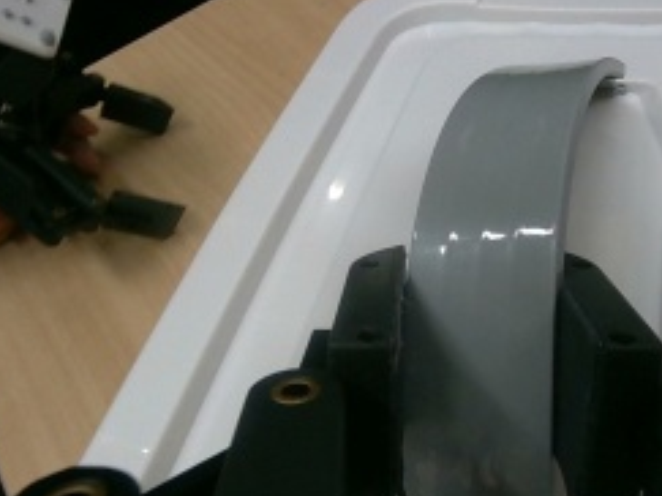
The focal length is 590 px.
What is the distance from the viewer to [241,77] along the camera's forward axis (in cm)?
43.8

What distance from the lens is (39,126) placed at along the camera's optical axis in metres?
0.330

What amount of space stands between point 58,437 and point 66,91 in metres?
0.194

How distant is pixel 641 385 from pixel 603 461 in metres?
0.013

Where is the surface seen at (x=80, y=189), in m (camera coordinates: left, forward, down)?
(0.124, 0.316, -0.029)

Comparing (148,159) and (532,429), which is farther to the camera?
(148,159)

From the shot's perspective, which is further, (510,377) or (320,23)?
(320,23)

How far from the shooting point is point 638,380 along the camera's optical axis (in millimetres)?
69

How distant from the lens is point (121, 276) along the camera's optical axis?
350 millimetres

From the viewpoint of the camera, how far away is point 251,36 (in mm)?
467

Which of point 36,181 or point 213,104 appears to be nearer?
point 36,181

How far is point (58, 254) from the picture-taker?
0.372 metres

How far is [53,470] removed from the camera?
0.286 metres

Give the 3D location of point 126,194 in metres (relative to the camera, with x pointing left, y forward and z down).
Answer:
(0.106, 0.330, -0.028)

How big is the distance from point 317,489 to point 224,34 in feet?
1.539

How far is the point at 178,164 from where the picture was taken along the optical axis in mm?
398

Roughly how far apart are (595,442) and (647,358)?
0.045 ft
